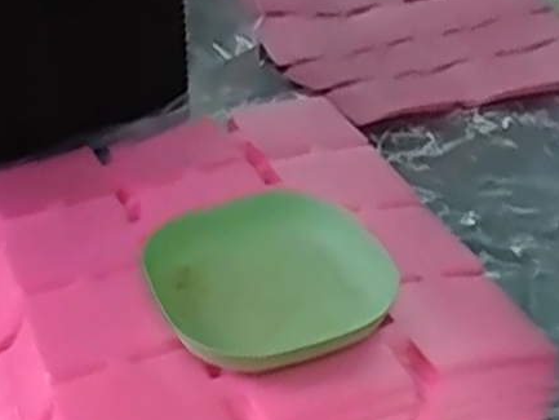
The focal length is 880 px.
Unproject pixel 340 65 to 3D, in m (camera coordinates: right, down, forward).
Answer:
(0.058, -0.141, 0.903)

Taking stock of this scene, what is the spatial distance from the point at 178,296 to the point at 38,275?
0.324 feet

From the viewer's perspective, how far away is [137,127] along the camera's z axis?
73.6 centimetres

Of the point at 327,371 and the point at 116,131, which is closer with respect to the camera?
the point at 327,371

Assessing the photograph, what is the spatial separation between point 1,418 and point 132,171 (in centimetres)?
24.3

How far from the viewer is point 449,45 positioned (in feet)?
3.107

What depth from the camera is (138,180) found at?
0.676 m

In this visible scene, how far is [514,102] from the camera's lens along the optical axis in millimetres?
850

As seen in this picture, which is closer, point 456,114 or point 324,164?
point 324,164

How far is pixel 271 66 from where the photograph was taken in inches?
35.91

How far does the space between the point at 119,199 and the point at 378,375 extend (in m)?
0.252

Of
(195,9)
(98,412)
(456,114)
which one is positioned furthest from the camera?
(195,9)

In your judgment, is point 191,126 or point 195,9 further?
point 195,9

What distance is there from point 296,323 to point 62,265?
16.6cm

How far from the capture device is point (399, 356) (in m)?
0.521

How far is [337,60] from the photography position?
2.996 feet

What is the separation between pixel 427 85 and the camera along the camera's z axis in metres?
0.871

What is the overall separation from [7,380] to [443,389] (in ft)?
0.855

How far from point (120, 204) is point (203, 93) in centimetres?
18.4

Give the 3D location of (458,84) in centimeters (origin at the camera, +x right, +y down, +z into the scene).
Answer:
(16.5, -11.5, 87.1)

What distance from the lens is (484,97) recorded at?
856 millimetres

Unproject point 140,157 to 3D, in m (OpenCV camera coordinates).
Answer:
(-0.111, -0.042, 0.700)

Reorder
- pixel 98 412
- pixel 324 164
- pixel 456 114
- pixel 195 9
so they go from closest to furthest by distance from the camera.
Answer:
pixel 98 412 → pixel 324 164 → pixel 456 114 → pixel 195 9
